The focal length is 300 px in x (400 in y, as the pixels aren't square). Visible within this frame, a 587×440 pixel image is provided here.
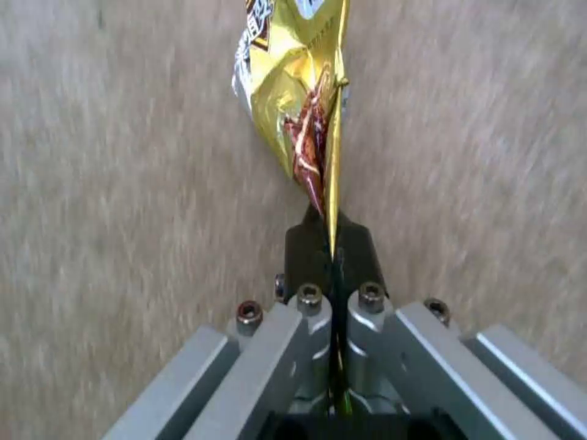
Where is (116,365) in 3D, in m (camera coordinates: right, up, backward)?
(-0.073, -0.044, -0.122)

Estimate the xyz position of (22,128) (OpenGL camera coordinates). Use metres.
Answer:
(-0.144, 0.038, -0.157)

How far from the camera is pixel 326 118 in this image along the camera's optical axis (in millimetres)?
123

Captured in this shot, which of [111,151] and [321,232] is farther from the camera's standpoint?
[111,151]

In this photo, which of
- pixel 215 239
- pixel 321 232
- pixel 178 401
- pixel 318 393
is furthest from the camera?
pixel 215 239

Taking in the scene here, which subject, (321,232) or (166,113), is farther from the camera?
(166,113)

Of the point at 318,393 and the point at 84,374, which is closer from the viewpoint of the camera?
the point at 318,393

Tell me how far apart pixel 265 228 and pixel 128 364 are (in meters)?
0.07

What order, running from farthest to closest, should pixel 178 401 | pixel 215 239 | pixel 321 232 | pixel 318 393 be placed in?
pixel 215 239 → pixel 321 232 → pixel 318 393 → pixel 178 401

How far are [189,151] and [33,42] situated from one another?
108mm

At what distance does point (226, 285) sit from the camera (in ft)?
0.45

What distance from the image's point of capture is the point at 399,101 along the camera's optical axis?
17.1 centimetres

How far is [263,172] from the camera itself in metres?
0.15

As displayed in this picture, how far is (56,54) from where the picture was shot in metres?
0.17

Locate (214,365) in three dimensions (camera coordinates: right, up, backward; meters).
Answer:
(-0.019, -0.026, -0.072)

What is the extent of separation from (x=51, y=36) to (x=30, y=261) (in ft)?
0.33

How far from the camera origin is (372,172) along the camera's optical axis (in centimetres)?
16.1

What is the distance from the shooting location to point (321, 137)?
125 mm

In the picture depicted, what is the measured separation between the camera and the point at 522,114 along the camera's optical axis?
16.6 cm

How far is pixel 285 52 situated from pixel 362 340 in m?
0.10

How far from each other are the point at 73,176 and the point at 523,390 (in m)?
0.19

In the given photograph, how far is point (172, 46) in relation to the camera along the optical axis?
0.17 meters
